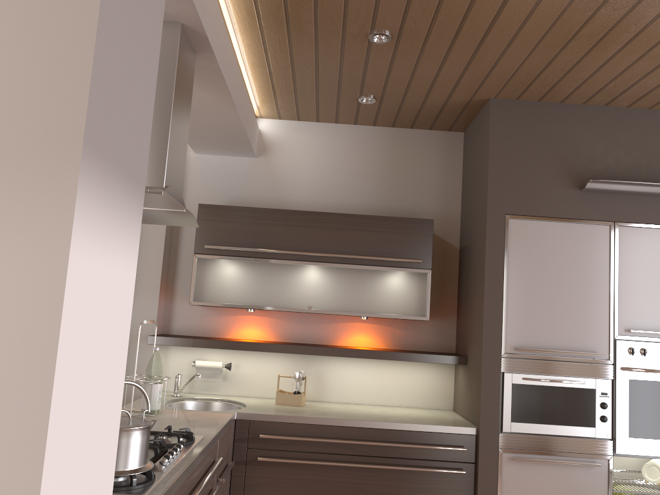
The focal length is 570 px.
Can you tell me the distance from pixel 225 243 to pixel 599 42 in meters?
2.16

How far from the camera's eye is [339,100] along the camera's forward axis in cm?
336

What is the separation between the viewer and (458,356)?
3306 mm

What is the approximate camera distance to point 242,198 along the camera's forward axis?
3703 millimetres

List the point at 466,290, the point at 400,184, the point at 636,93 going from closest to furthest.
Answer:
the point at 636,93, the point at 466,290, the point at 400,184

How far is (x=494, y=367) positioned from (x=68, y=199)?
245 cm

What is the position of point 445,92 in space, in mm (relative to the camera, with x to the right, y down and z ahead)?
(634, -854, 3149)

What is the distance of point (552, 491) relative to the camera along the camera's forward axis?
2942 millimetres

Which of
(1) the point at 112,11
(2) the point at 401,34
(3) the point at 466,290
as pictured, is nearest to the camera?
(1) the point at 112,11

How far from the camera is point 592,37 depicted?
8.07 feet

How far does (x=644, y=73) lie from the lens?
2.76 metres

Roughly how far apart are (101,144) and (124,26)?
0.96 ft

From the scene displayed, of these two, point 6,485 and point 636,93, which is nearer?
point 6,485

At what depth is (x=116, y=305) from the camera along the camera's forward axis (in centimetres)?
136

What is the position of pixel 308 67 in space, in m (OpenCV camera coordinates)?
(-0.11, -0.93, 2.95)

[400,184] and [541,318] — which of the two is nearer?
[541,318]

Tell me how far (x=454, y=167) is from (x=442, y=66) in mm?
1021

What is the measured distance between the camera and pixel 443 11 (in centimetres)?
234

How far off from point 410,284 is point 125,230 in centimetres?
220

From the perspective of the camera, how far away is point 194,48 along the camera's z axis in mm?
2221

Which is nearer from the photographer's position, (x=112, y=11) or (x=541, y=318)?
(x=112, y=11)

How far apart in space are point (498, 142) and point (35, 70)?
2.53 metres

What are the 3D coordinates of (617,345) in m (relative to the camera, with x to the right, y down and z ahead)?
(1.52, 0.52, 3.02)
